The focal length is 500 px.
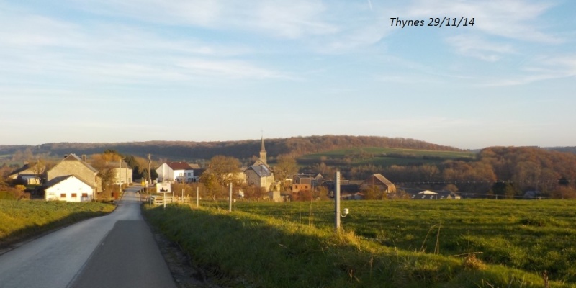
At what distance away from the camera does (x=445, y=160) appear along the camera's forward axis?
132 feet

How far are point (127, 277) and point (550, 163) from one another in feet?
119

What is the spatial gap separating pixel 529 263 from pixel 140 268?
29.9ft

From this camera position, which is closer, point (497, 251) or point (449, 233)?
point (497, 251)

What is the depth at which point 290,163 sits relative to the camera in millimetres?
51312

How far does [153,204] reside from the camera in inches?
2221

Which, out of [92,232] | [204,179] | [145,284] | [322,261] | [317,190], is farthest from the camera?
[204,179]

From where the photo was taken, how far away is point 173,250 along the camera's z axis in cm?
1639

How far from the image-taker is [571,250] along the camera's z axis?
11.6 m

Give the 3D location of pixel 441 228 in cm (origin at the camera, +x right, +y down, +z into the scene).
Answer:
(530, 292, 1725)

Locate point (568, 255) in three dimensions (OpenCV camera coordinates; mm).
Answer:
(6333, 2512, 11289)

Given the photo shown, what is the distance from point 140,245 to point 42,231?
921 cm

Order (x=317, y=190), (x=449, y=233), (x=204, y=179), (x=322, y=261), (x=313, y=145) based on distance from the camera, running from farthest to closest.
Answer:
(x=204, y=179) → (x=317, y=190) → (x=313, y=145) → (x=449, y=233) → (x=322, y=261)

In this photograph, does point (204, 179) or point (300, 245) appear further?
point (204, 179)

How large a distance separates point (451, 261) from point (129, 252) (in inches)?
437

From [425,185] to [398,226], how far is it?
2211cm

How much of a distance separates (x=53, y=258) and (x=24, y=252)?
2.37 metres

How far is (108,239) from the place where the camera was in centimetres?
1984

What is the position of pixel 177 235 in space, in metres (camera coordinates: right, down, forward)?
(-4.39, 3.62, 19.84)

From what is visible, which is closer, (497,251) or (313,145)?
(497,251)

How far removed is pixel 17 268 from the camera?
12.3 meters

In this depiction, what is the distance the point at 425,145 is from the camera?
38906 mm

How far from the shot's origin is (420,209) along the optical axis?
26812 millimetres
